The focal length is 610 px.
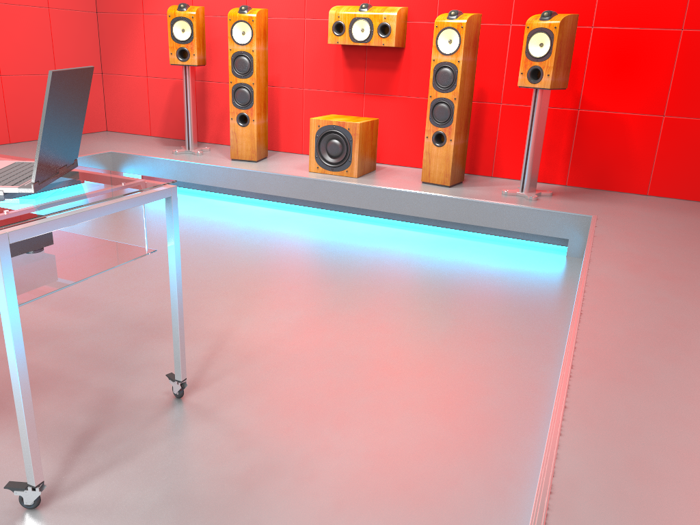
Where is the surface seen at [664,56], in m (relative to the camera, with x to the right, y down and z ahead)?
(1.90, -1.24, 3.65)

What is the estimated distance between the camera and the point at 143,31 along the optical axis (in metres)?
5.06

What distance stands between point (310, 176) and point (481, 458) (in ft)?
8.73

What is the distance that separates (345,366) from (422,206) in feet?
5.83

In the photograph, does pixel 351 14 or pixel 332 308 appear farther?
pixel 351 14

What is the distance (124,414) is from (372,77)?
327 cm

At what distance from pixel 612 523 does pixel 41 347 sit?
1902mm

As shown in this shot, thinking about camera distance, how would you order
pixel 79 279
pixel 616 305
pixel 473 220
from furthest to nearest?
pixel 473 220 → pixel 616 305 → pixel 79 279

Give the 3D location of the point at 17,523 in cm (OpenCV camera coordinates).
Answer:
(-75, 59, 138)

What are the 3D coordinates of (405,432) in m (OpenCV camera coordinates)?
(0.16, 0.50, 1.78)

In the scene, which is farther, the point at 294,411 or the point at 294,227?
the point at 294,227

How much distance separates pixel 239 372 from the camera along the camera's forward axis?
2054 millimetres

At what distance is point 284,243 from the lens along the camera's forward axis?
11.2 ft

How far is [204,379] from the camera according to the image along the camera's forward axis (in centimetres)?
200

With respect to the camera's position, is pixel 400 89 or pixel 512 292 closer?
pixel 512 292

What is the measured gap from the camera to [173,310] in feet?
5.81

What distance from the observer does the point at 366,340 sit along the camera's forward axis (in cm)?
233

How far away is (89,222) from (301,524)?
2790 mm

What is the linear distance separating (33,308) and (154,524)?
142 centimetres

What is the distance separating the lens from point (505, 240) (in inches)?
145

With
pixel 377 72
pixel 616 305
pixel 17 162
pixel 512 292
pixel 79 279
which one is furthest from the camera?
pixel 377 72

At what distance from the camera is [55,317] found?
2.39m

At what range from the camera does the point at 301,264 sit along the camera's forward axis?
10.2 feet
